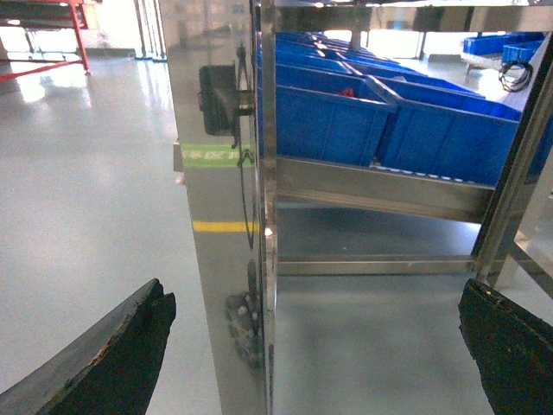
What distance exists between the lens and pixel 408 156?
0.870m

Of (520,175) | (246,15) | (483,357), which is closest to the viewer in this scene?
(483,357)

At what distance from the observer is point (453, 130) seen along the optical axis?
2.755 feet

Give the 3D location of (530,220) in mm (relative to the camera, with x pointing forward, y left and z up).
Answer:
(777, -559, -15)

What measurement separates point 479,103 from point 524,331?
124.9 centimetres

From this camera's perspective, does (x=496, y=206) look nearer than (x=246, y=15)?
No

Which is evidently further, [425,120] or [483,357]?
[425,120]

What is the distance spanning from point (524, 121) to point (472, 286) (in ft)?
2.693

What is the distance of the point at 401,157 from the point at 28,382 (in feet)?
2.935

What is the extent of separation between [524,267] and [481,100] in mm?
604

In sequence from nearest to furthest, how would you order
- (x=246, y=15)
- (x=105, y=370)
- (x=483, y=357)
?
(x=105, y=370)
(x=483, y=357)
(x=246, y=15)

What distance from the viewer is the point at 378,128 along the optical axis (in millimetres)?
825

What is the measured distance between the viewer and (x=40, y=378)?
63mm

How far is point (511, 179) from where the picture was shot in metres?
0.779

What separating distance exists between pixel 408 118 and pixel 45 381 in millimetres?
863

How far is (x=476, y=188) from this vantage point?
0.861 m

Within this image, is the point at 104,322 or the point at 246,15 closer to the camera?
the point at 104,322

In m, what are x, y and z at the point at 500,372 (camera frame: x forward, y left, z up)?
(0.085, -0.054, -0.039)

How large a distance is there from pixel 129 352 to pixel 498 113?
1.273 metres

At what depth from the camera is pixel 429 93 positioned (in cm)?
111.0

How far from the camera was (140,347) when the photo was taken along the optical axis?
8.2cm

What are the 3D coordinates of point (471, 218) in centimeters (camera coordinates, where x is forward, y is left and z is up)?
(90.8, -49.6, -1.0)

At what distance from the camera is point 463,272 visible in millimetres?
992
